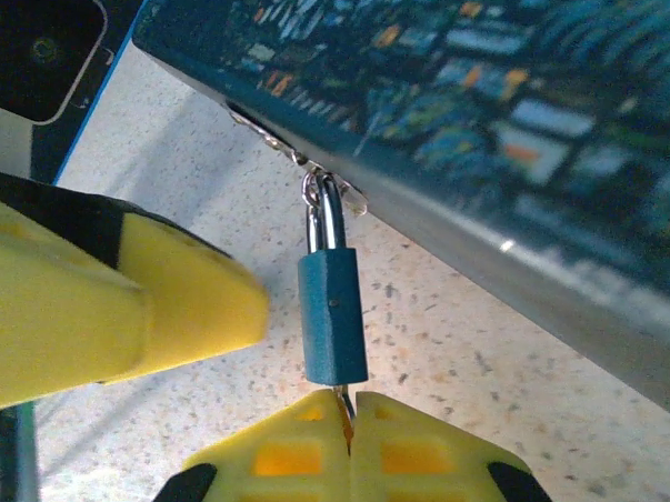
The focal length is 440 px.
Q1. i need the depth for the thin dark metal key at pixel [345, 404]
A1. Approx. 0.083 m

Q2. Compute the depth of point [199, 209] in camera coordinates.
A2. Approx. 0.261 m

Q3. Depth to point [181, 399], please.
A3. Approx. 0.212 m

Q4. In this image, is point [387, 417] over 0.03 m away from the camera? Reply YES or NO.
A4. YES

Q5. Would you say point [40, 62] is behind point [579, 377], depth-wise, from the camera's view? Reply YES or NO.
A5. YES

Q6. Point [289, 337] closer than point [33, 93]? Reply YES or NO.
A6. NO

